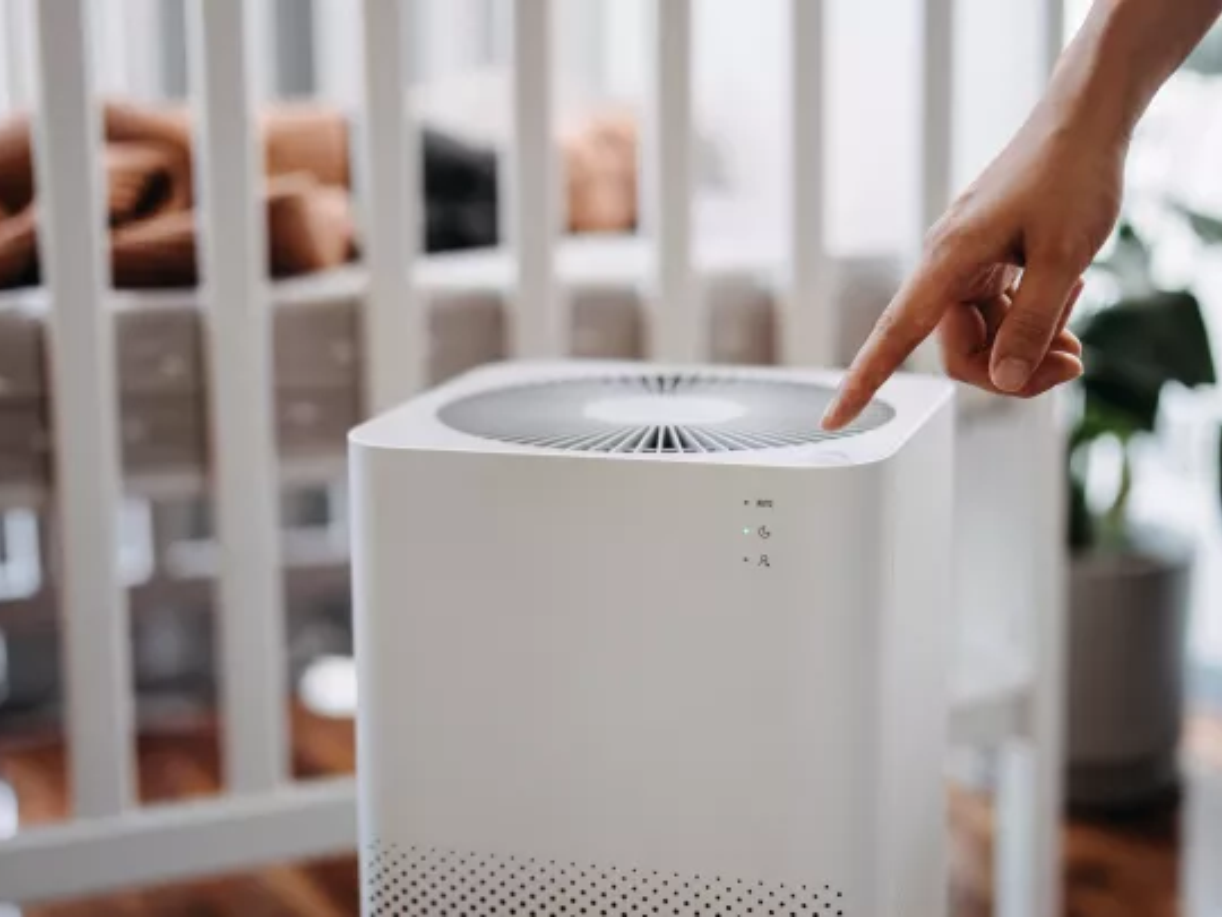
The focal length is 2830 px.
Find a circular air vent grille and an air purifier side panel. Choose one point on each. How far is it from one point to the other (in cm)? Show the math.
Circular air vent grille: at (657, 413), depth ≈ 145.9 cm
Air purifier side panel: at (616, 673), depth ≈ 137.9 cm
Difference across the image ≈ 13.0 cm
Depth difference = 145.9 - 137.9 = 8.0 cm
Distance = sqrt(difference across the image^2 + depth difference^2) = sqrt(13.0^2 + 8.0^2) = 15.3 cm
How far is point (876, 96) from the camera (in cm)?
210.1
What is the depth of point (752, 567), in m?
1.357
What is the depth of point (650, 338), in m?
1.808
